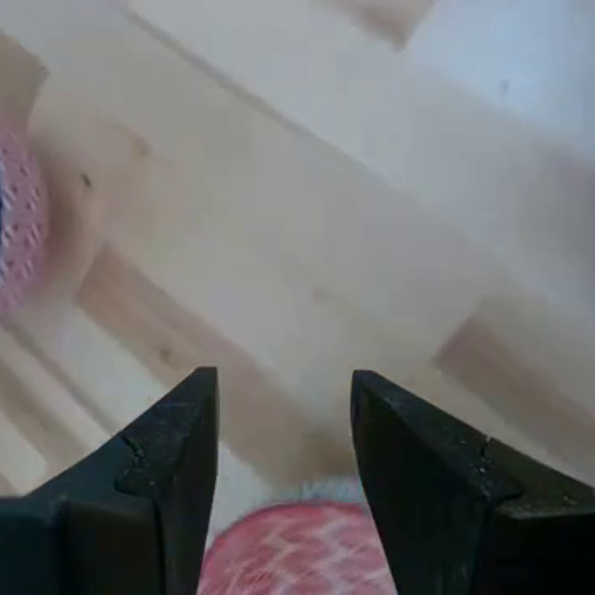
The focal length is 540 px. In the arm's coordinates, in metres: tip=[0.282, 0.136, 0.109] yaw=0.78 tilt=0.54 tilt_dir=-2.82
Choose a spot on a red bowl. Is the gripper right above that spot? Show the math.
Red bowl: pixel (304, 546)
Spot straight below the gripper: (404, 312)
Offset right in the image ~ -0.015 m
Offset up in the image ~ -0.069 m
Image right, in the arm's axes = (cos(yaw), sin(yaw)) = (cos(0.78), sin(0.78)) = (0.711, 0.703)
Image up, in the arm's axes = (-sin(yaw), cos(yaw)) = (-0.703, 0.711)
Move = offset right * image right + offset up * image up = -0.015 * (0.711, 0.703) + (-0.069) * (-0.703, 0.711) = (0.038, -0.060) m
New position = tip + move = (0.282, 0.136) + (0.038, -0.060) = (0.320, 0.076) m
Distance to move = sqrt(0.038**2 + (-0.060)**2) = 0.071 m
Lined up (within 0.02 m)? 0.071 >= 0.02, so no
